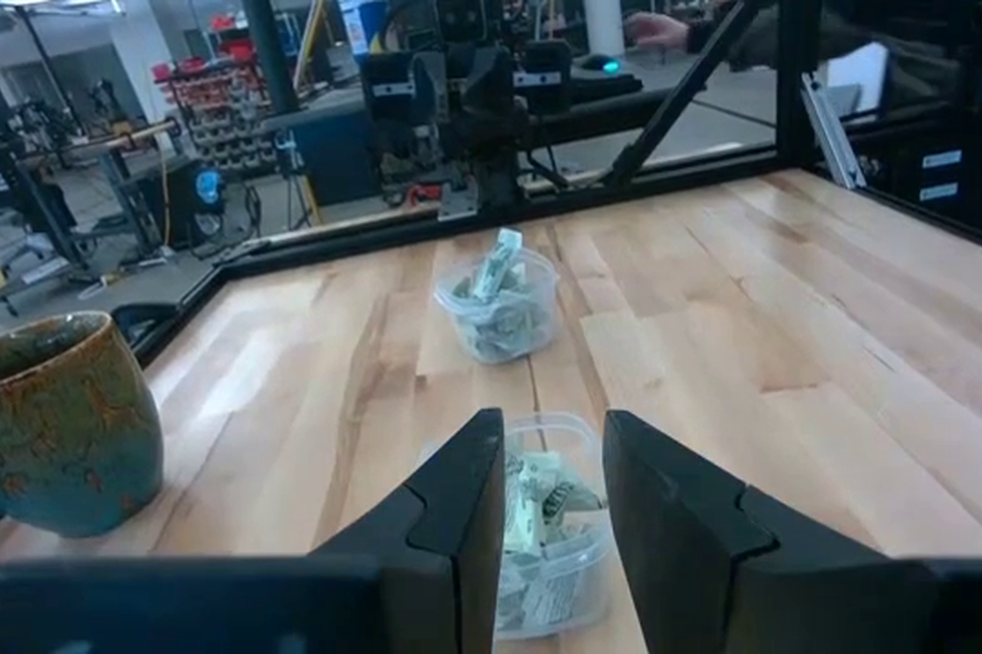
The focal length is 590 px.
<question>how far ahead along the gripper direction is the brown mug</question>
<answer>6.6 inches</answer>
<question>teleop check: sideways distance from claw to the brown mug?</question>
<answer>Left: 9.8 inches</answer>
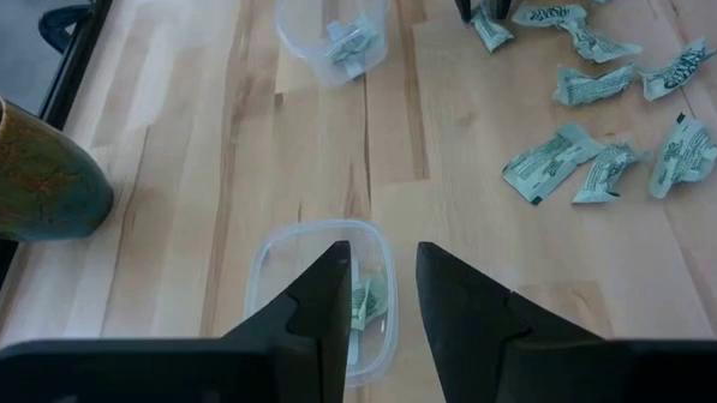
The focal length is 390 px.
<question>how far ahead along the gripper direction is the cup near (37, 193)</question>
<answer>6.7 inches</answer>
<question>teleop check: sideways distance from claw to the cup near (37, 193)?</question>
<answer>Left: 9.5 inches</answer>
